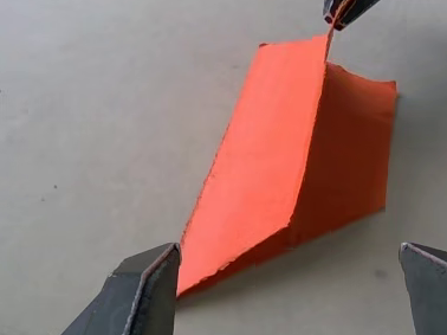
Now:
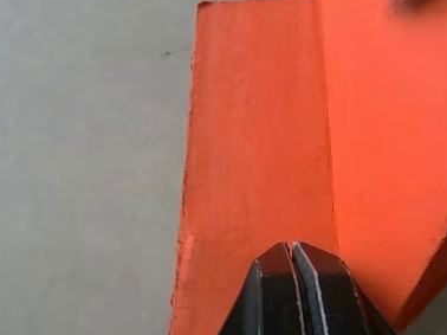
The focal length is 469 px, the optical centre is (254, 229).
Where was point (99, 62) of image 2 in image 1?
[196, 60]
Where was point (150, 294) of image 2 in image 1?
[195, 175]
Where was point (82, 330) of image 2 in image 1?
[152, 181]
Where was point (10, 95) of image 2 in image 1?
[140, 62]
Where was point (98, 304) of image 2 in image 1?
[165, 172]
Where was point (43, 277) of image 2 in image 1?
[137, 152]
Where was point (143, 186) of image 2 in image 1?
[204, 126]
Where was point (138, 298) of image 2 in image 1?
[188, 175]
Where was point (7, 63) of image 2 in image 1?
[142, 46]
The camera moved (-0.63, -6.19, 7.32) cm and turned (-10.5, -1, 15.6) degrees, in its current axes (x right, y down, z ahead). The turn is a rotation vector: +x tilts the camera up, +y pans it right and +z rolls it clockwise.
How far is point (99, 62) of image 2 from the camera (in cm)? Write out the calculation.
In image 1: (196, 60)
Lens distortion: small
Corrected for the turn = (196, 60) rotated by (10.5, 1, -15.6) degrees = (141, -20)
Disparity in y = -20 - 62 = -82 px
Pixels from centre = -20 - 229 = -249 px
Depth = (focal length × move down - pixels from centre × move ahead) / disparity = (469 × (-6.19) - (-249) × 7.32) / (-82) = (-2903.11 - (-1822.68)) / (-82) = -1080.43 / (-82) = 13.2 cm
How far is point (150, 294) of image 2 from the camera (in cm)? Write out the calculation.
In image 1: (195, 175)
Lens distortion: small
Corrected for the turn = (195, 175) rotated by (10.5, 1, -15.6) degrees = (177, 104)
Disparity in y = 104 - 294 = -190 px
Pixels from centre = 104 - 229 = -125 px
Depth = (focal length × move down - pixels from centre × move ahead) / disparity = (469 × (-6.19) - (-125) × 7.32) / (-190) = (-2903.11 - (-915)) / (-190) = -1988.11 / (-190) = 10.5 cm
